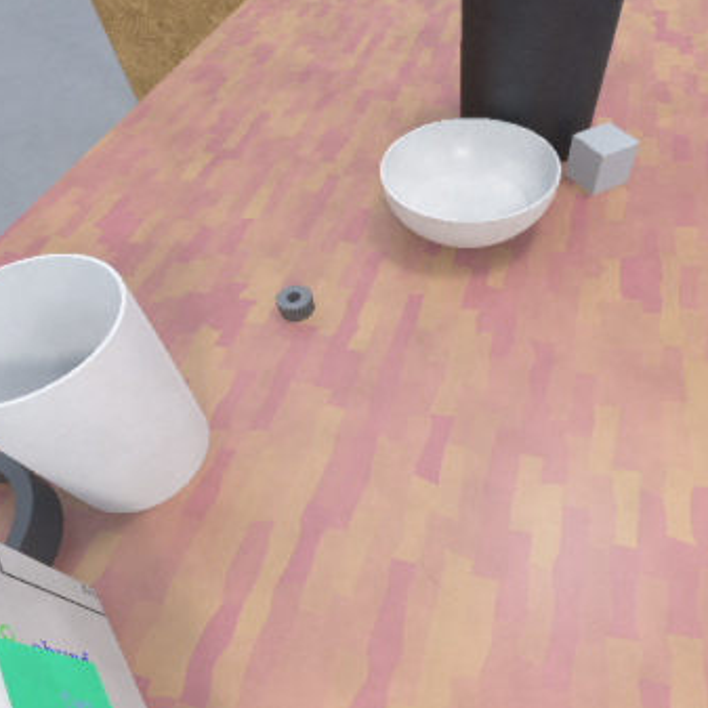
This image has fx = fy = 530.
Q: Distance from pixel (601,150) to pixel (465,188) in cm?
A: 9.5
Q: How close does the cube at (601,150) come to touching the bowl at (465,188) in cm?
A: 3.0
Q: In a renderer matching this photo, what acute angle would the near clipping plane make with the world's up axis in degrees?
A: 50
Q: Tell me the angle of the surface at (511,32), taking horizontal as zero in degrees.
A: 89
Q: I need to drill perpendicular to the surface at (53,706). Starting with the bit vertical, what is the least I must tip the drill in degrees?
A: 90
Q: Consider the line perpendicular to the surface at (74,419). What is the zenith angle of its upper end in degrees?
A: 89
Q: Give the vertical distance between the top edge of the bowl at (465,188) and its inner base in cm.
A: 3.2
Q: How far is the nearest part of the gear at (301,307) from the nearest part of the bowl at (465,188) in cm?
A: 7.5
